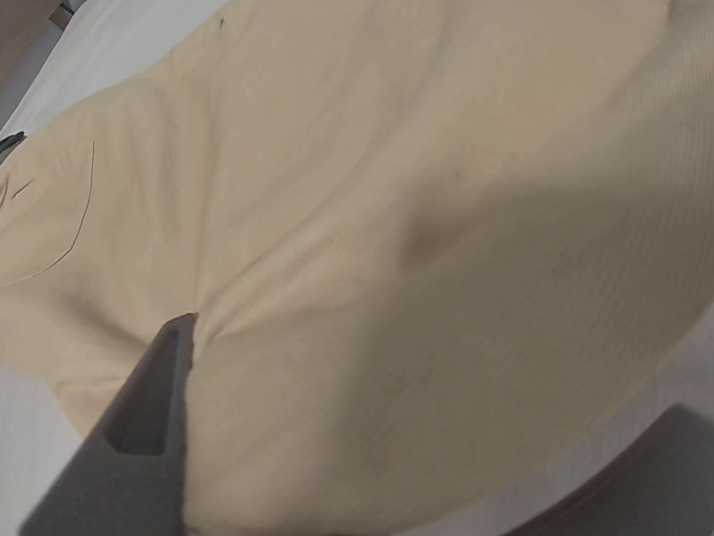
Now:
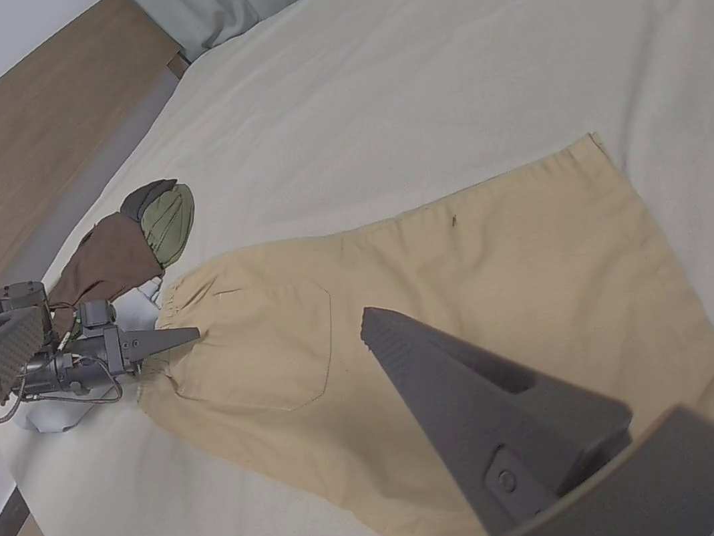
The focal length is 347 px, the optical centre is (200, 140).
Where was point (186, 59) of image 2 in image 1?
[68, 10]
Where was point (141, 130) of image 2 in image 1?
[24, 94]
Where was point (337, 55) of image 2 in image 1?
out of view
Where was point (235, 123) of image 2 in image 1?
[90, 55]
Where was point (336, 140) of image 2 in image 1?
[170, 32]
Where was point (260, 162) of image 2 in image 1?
[96, 87]
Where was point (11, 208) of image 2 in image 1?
out of view
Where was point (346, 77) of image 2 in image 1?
out of view
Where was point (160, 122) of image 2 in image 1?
[38, 80]
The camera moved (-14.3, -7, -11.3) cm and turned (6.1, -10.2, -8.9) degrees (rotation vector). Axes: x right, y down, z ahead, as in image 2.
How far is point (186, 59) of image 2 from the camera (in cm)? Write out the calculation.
Match in image 1: (68, 10)
Lens distortion: too large to triangulate
Depth by eye ≈ 153.3 cm
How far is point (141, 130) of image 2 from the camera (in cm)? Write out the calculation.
Match in image 1: (24, 94)
Lens distortion: too large to triangulate
Depth by eye ≈ 128.8 cm
